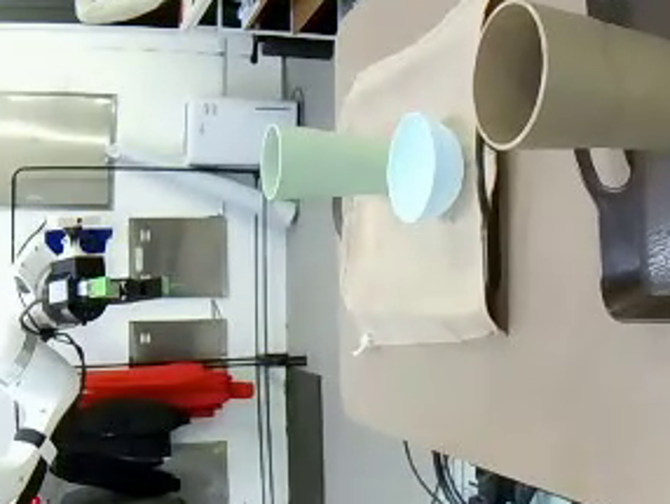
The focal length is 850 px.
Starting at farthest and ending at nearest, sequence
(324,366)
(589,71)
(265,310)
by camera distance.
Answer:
(265,310), (324,366), (589,71)

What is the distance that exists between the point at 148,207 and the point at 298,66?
113.3 cm

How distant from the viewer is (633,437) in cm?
61.1

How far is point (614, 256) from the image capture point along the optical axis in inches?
23.90

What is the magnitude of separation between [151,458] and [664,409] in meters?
3.825

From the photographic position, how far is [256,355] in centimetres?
446.5

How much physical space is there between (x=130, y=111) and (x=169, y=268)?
0.849 metres

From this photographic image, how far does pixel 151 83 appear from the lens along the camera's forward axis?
4.406 m

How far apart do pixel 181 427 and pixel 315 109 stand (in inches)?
70.32

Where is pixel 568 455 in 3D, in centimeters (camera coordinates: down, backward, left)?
(17.4, -69.4, -19.8)

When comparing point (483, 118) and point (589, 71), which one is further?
point (483, 118)

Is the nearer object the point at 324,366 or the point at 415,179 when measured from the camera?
the point at 415,179

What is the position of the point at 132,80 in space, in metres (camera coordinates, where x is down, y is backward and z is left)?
(-0.906, -4.375, 1.079)

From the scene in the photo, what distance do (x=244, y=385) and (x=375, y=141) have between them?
11.224ft

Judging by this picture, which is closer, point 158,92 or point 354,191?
point 354,191

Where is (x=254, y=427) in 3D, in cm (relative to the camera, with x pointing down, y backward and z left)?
(91.0, -436.9, 43.0)

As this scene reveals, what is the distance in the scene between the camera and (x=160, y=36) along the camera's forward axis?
4.435 metres

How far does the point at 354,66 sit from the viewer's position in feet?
3.892

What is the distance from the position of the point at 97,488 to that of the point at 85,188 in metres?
1.514

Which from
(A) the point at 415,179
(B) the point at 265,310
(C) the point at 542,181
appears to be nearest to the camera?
(C) the point at 542,181

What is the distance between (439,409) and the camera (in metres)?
0.933

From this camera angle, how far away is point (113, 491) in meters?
4.083

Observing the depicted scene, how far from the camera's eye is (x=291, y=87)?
182.91 inches
